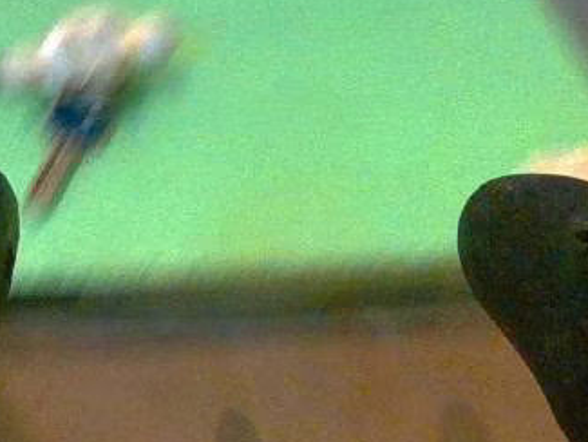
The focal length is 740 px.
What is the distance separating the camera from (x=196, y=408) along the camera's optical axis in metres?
0.208

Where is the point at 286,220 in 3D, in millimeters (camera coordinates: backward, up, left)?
(-170, 1, 2)

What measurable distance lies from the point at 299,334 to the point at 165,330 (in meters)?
0.034

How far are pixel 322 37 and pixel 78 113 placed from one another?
8.1 cm

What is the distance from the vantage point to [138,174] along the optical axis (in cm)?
18.9

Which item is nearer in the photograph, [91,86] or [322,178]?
[322,178]

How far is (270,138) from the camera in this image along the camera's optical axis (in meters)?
0.195

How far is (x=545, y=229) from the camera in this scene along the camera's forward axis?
0.287ft

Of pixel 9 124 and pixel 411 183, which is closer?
pixel 411 183

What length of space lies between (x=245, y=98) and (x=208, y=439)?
9.9 cm

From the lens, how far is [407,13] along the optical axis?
239 millimetres

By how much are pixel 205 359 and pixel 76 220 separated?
5.0 cm

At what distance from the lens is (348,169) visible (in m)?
0.181

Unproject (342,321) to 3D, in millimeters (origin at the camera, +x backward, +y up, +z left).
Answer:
(-178, -23, -11)

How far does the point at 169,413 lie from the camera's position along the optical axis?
0.209 m

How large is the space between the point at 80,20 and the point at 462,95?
0.372ft

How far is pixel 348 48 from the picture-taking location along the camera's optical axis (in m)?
0.226

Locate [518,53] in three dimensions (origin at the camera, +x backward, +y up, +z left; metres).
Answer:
(-0.212, 0.048, -0.063)

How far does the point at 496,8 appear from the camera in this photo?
9.19 inches

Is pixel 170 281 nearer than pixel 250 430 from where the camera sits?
Yes

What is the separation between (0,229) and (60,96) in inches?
5.47
